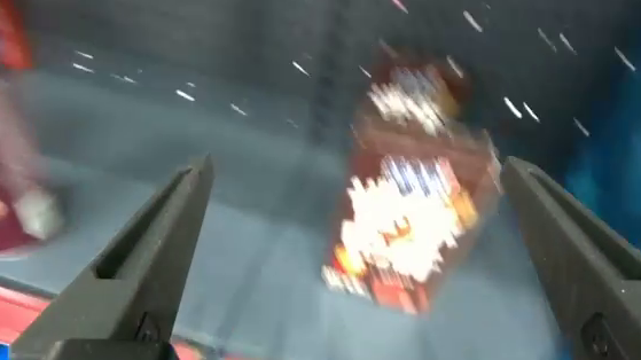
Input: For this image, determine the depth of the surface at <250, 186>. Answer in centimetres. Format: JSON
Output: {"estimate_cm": 39.9}
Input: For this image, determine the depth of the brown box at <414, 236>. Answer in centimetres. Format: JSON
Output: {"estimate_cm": 28.0}
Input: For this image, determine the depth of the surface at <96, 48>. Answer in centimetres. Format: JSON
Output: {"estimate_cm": 47.8}
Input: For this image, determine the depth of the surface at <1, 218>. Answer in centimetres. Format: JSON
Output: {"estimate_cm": 27.7}
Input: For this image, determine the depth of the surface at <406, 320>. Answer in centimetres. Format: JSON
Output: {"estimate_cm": 30.7}
